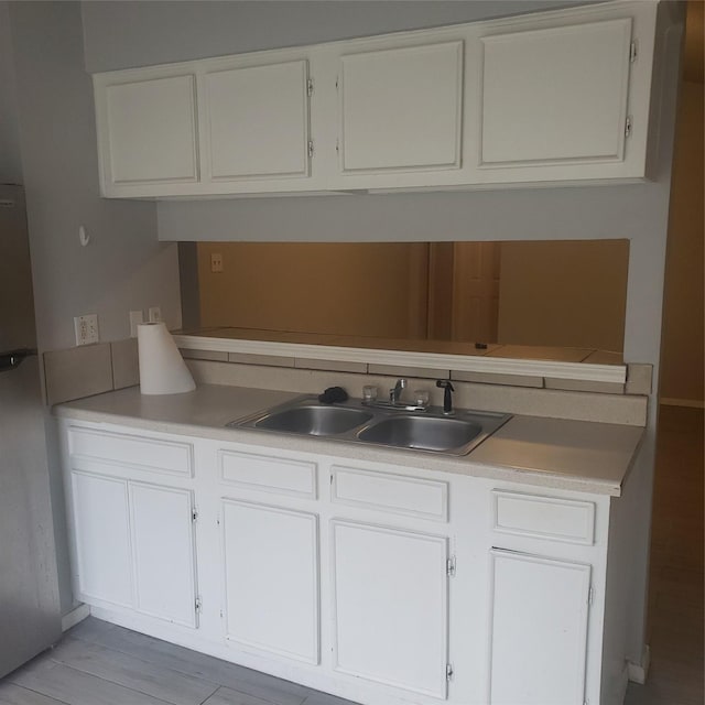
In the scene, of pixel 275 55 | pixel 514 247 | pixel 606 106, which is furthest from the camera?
pixel 514 247

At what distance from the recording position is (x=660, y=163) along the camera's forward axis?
6.54 ft

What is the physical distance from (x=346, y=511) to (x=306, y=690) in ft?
2.23

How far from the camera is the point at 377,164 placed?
6.94 feet

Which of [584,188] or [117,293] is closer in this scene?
[584,188]

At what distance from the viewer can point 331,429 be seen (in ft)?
8.27

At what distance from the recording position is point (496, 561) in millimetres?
1843

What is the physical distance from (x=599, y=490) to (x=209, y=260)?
255cm

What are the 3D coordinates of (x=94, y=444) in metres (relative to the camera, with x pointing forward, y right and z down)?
(2.46, -0.93, 0.33)

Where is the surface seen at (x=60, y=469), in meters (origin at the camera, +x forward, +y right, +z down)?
(2.55, -1.09, 0.44)

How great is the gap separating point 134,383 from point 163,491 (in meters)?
0.67

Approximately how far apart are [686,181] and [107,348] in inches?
193

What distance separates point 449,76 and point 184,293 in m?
1.65

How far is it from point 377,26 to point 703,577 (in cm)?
265

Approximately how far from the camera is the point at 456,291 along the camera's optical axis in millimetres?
6078

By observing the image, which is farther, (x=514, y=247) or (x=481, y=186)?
(x=514, y=247)

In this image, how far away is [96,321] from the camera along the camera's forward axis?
2.66 metres

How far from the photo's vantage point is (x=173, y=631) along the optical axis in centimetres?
247

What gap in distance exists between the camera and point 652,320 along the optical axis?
2082 millimetres

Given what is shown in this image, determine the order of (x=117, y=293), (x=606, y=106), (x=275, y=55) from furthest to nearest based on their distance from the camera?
(x=117, y=293) → (x=275, y=55) → (x=606, y=106)

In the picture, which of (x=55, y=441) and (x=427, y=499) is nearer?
(x=427, y=499)

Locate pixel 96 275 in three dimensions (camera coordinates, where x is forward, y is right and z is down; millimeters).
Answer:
(2641, -987, -295)

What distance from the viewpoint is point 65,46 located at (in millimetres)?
2438
